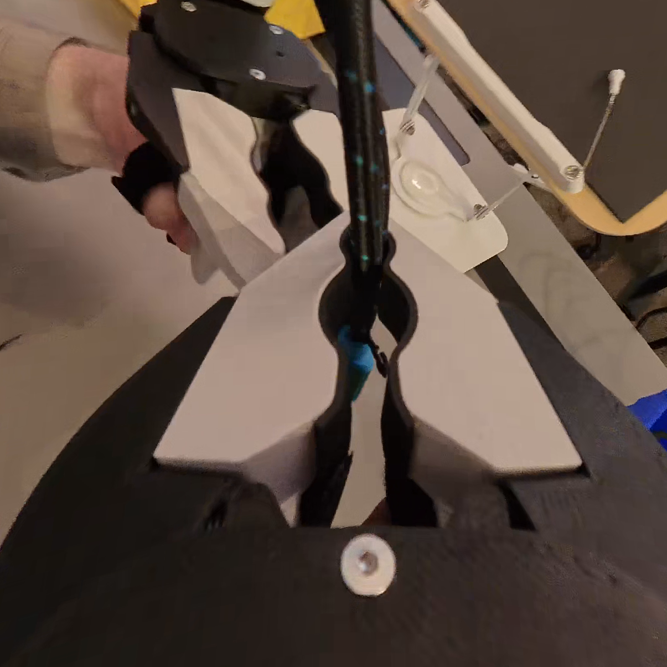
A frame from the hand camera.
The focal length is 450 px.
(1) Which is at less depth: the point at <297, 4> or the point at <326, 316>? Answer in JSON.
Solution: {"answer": "point at <326, 316>"}
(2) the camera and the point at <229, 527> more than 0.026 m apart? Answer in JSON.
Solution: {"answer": true}
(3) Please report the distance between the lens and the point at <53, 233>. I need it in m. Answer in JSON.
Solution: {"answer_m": 0.345}
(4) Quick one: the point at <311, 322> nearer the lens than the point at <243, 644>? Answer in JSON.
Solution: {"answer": false}
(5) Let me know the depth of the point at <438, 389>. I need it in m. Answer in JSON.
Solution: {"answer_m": 0.077}
